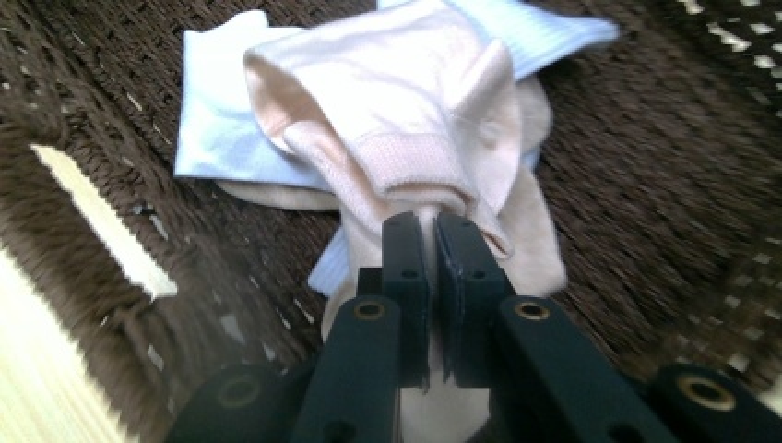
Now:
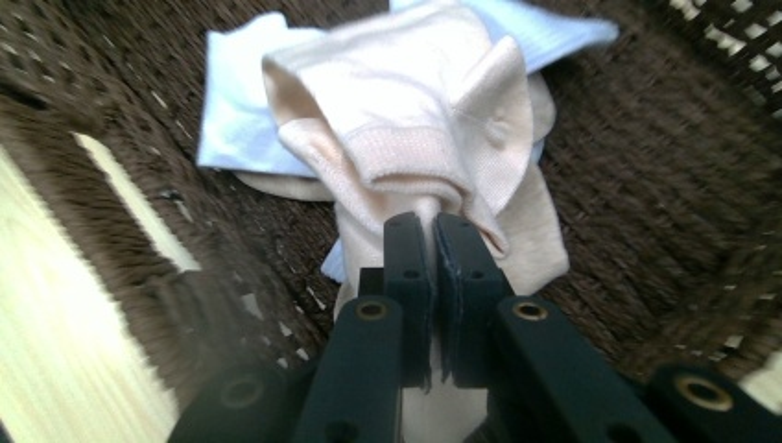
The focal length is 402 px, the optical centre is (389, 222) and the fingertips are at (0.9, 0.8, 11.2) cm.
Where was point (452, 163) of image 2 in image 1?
[458, 170]
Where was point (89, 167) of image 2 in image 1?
[49, 186]
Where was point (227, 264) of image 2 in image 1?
[206, 284]
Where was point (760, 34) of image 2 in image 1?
[766, 31]
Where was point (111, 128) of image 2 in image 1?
[77, 138]
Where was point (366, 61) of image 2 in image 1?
[364, 63]
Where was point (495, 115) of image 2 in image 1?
[486, 116]
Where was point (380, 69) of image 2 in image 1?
[380, 72]
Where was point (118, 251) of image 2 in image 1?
[80, 283]
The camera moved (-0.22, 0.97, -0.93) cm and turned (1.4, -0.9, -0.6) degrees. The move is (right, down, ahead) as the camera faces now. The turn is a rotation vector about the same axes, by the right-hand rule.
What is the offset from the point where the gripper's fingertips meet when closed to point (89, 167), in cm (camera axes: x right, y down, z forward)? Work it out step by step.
Match in image 1: (49, 186)
Lens distortion: small
Corrected for the turn = (49, 186) rotated by (-1.4, 0.9, 0.6) degrees = (61, 193)
Parallax in x = 61 - 89 = -28 px
Pixels from centre = 61 - 389 = -328 px
Depth = (focal length * move right - pixels from centre * move ahead) / parallax = (402 * (-0.22) - (-328) * (-0.93)) / (-28) = (-88.44 - 305.04) / (-28) = -393.48 / (-28) = 14.1 cm
Right of the camera ≈ -10.7 cm
Down from the camera ≈ -2.0 cm
Offset = (right, down, depth) - fingertips = (-10.7, -2.0, 14.1) - (0.9, 0.8, 11.2) = (-11.6, -2.8, 2.9) cm
Between the fingers? no
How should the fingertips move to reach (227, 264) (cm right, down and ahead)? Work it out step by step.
Match in image 1: (206, 284)
Lens distortion: small
Corrected for the turn = (206, 284) rotated by (-1.4, 0.9, 0.6) degrees = (212, 292)
Parallax in y = 292 - 264 = 28 px
Pixels from centre = 292 - 222 = 70 px
Depth = (focal length * move down - pixels from centre * move ahead) / parallax = (402 * 0.97 - 70 * (-0.93)) / 28 = (389.94 - (-65.1)) / 28 = 455.04 / 28 = 16.3 cm
Right of the camera = (x - centre x) * depth / focal length = (227 - 389) * 16.3 / 402 = -6.6 cm
Down from the camera = (y - centre y) * depth / focal length = (264 - 222) * 16.3 / 402 = 1.7 cm
Offset = (right, down, depth) - fingertips = (-6.6, 1.7, 16.3) - (0.9, 0.8, 11.2) = (-7.5, 0.9, 5.1) cm
Between the fingers? no
